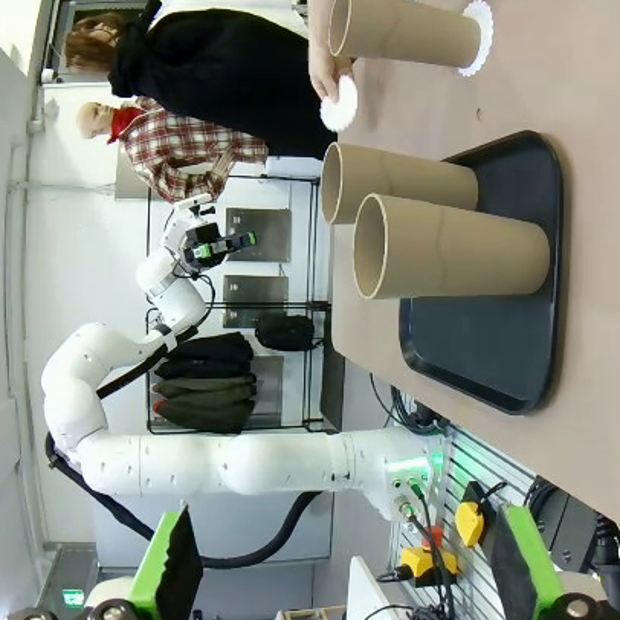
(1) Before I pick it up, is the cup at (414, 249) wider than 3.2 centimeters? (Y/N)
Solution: Y
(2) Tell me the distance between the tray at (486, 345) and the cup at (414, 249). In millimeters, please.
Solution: 198 millimeters
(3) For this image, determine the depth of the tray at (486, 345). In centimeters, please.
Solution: 56.4 centimeters
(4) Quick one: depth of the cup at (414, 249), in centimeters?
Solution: 40.7 centimeters
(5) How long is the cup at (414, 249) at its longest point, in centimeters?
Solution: 17.2 centimeters
